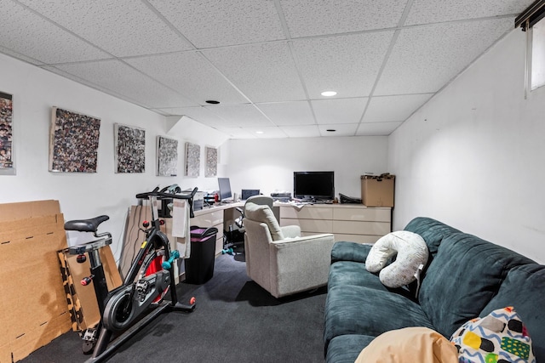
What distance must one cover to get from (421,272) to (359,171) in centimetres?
349

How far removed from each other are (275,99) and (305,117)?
931 millimetres

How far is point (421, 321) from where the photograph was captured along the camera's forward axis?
158cm

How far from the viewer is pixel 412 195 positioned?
3.30 meters

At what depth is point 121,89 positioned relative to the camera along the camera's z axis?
2.59 meters

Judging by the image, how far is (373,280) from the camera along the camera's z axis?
85.0 inches

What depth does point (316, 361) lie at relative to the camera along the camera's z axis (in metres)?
1.85

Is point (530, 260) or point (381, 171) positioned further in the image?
point (381, 171)

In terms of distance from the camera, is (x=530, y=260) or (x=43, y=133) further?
(x=43, y=133)

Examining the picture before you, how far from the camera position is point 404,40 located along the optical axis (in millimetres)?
1599

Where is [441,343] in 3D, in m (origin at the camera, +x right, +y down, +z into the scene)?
(0.57, 0.55, 0.86)

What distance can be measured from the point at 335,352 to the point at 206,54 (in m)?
2.03

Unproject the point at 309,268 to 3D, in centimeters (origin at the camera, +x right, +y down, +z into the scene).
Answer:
(41, 97, 284)

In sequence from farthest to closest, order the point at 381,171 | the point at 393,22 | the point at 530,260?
the point at 381,171 → the point at 393,22 → the point at 530,260

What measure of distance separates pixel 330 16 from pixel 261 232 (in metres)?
2.07

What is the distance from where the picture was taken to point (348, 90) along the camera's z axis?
99.8 inches

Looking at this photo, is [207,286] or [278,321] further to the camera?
[207,286]

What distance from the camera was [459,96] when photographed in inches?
82.0

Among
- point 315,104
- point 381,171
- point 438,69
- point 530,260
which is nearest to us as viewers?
point 530,260

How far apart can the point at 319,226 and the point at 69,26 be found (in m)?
4.24

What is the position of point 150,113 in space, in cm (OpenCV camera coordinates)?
(-163, -91, 339)

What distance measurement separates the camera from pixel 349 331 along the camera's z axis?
1.48 metres

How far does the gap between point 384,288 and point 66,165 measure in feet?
9.63
